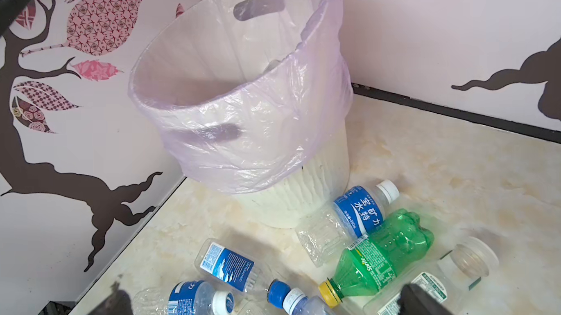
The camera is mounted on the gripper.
On a round trip from its current spot to the green bottle seen at (397,244) and back, does the gripper's return leg head left in the camera view? -> yes
Would the green bottle seen at (397,244) have to move leftward in the picture to reach its centre? -> yes
